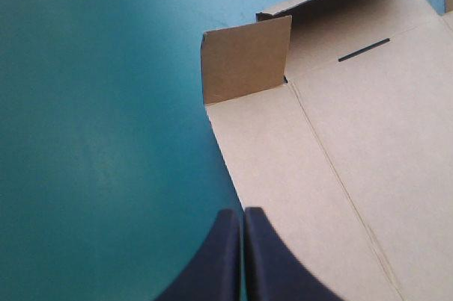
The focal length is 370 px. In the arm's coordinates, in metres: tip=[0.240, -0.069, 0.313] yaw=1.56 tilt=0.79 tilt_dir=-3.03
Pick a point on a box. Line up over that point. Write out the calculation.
Box: pixel (359, 149)
Where the gripper would land: (272, 278)
Offset right in the image ~ 0.093 m
Offset up in the image ~ 0.118 m
Image right, in the arm's axes = (cos(yaw), sin(yaw)) = (cos(1.56), sin(1.56)) = (0.011, 1.000)
Image up, in the arm's axes = (-sin(yaw), cos(yaw)) = (-1.000, 0.011)
Move = offset right * image right + offset up * image up = 0.093 * (0.011, 1.000) + 0.118 * (-1.000, 0.011) = (-0.117, 0.094) m
New position = tip + move = (0.240, -0.069) + (-0.117, 0.094) = (0.123, 0.025) m
Length of the move = sqrt((-0.117)**2 + 0.094**2) = 0.150 m
Lined up before the move (within 0.02 m)? 0.150 >= 0.02, so no
